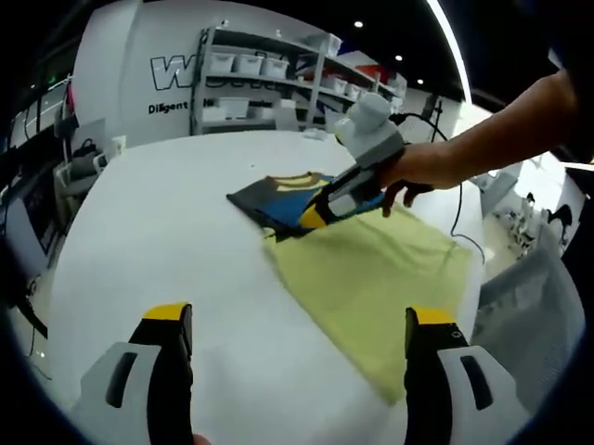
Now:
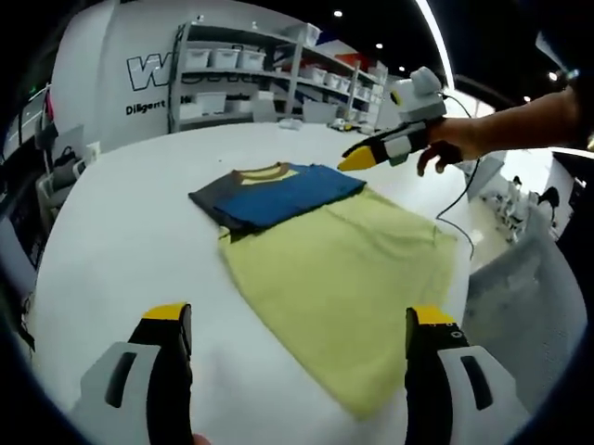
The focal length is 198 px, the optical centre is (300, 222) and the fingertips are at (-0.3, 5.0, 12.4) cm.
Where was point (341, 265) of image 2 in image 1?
[371, 269]
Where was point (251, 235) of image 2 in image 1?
[292, 237]
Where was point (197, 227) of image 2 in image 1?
[237, 227]
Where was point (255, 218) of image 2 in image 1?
[295, 222]
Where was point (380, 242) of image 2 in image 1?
[402, 251]
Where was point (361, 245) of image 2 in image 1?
[386, 253]
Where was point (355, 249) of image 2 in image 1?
[380, 257]
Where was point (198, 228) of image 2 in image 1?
[238, 228]
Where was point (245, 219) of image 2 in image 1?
[285, 222]
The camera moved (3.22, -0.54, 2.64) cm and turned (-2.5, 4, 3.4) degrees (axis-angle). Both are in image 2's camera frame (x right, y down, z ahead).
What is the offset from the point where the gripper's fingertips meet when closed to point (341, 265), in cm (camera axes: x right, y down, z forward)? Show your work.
Match in image 1: (371, 269)
Lens distortion: too large to triangulate
Estimated depth ≈ 22.8 cm
Right of the camera ≈ 4.8 cm
Down from the camera ≈ 5.2 cm
From the fingertips = (right, down, depth) - fingertips = (4.8, 5.2, 22.8) - (-0.3, 5.0, 12.4) = (5.1, 0.2, 10.4) cm
Between the fingers? no
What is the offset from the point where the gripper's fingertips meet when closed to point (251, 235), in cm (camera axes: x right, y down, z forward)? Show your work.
Match in image 1: (292, 237)
Lens distortion: small
With the camera's turn undone = (292, 237) rotated by (2.5, -4, -3.4) degrees = (279, 229)
Disparity in x = 279 - 251 = 28 px
Pixels from centre = 279 - 300 = -21 px
Depth = (focal length · move right - pixels from centre · move ahead) / disparity = (198 · 3.22 - (-21) · 2.64) / 28 = (637.56 - (-55.44)) / 28 = 693 / 28 = 24.8 cm
Right of the camera ≈ -6.3 cm
Down from the camera ≈ 1.6 cm
From the fingertips = (right, down, depth) - fingertips = (-6.3, 1.6, 24.8) - (-0.3, 5.0, 12.4) = (-6.0, -3.4, 12.4) cm
Between the fingers? no
